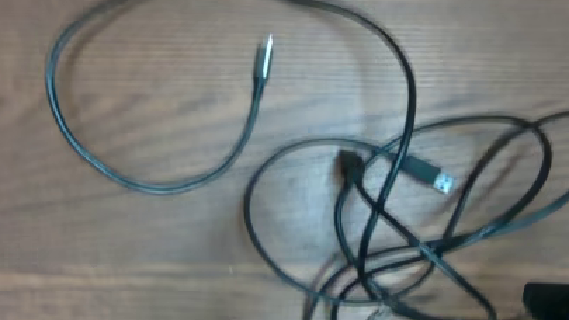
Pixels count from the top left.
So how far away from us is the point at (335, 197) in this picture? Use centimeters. I'd estimate 32 cm.
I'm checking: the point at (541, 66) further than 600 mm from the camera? no
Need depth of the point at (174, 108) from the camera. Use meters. Depth: 0.33 m.
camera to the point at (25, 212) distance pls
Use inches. Close to 13 in.
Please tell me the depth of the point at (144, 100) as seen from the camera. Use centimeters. Approximately 33 cm.
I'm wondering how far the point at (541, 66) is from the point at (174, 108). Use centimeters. Estimated: 27 cm.
